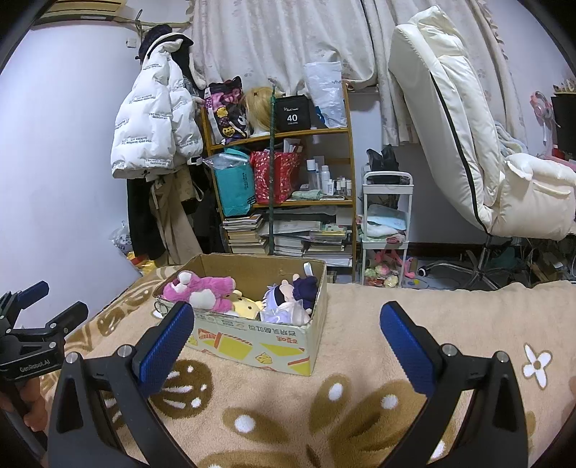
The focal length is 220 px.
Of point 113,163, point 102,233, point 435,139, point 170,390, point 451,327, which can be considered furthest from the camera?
point 102,233

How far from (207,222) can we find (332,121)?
34.43 inches

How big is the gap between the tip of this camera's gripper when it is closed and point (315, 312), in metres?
0.14

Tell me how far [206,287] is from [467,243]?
4.843 feet

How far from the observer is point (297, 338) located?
0.763 ft

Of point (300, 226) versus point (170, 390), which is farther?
point (300, 226)

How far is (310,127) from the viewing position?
908 mm

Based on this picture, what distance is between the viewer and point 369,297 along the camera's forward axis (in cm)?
40.8

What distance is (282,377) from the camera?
0.27 meters

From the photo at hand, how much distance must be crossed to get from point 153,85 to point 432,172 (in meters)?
1.28

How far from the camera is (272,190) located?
954mm

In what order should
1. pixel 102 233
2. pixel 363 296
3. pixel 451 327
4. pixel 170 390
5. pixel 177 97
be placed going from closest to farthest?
pixel 170 390
pixel 451 327
pixel 363 296
pixel 177 97
pixel 102 233

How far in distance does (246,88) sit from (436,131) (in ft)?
3.13

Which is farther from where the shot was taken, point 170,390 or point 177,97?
point 177,97

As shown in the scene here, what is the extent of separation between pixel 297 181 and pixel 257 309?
33.65 inches

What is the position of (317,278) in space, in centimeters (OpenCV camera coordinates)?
(4.8, 6.3, 34.7)

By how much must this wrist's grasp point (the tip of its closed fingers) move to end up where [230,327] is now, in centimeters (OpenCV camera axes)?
(-7.1, 7.3, 12.6)

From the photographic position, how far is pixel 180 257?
117.7 centimetres

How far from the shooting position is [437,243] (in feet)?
3.77

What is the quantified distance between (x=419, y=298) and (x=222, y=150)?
103.4 cm

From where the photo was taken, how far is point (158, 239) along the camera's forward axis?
3.463 ft

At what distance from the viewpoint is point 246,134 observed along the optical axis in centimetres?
100.6

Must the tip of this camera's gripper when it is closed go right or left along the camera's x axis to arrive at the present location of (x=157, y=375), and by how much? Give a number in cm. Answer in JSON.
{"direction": "left", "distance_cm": 5.0}

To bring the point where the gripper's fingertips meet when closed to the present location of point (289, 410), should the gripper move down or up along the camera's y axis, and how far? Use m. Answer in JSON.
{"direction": "down", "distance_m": 0.183}

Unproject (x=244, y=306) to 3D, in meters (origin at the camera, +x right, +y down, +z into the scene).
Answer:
(-0.071, 0.113, 0.358)

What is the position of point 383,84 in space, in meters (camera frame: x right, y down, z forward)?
(0.466, -0.746, 0.805)
